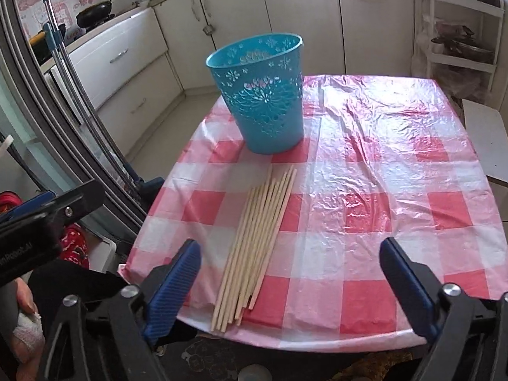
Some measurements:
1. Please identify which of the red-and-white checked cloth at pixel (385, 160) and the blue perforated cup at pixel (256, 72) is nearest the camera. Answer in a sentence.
Comparing how far the red-and-white checked cloth at pixel (385, 160) and the blue perforated cup at pixel (256, 72) are from the camera, the nearer is the blue perforated cup.
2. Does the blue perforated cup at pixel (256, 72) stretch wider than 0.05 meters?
yes
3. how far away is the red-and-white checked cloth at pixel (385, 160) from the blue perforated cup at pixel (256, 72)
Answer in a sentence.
The blue perforated cup at pixel (256, 72) and the red-and-white checked cloth at pixel (385, 160) are 211 millimeters apart.
